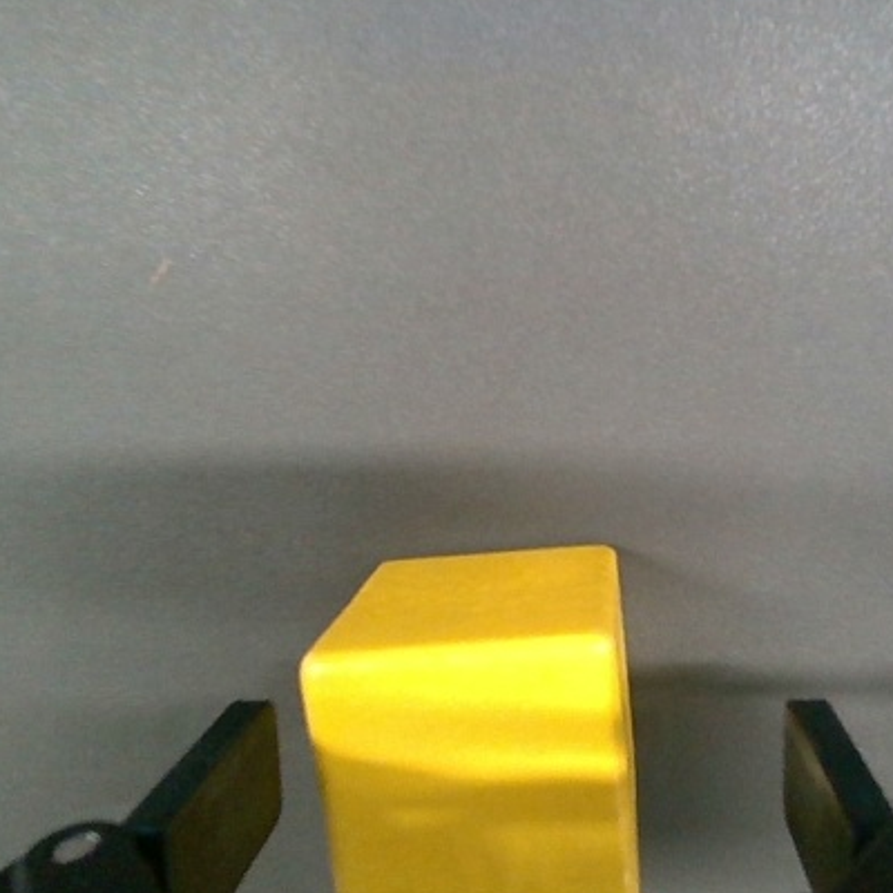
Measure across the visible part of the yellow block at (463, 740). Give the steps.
Physical span ≈ 4.8 cm
Opposite edges: (316, 752), (630, 728)
Span in the image = sqrt((630 - 316)^2 + (752 - 728)^2) = 315 px
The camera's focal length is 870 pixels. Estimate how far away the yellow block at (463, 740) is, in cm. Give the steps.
Distance = focal length * physical span / span in the image = 870 * 4.8 / 315 = 13.3 cm
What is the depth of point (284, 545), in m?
0.184
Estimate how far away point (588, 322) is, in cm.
17.6
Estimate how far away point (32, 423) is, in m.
0.182
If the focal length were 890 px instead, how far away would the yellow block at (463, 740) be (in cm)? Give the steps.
Distance = focal length * physical span / span in the image = 890 * 4.8 / 315 = 13.6 cm
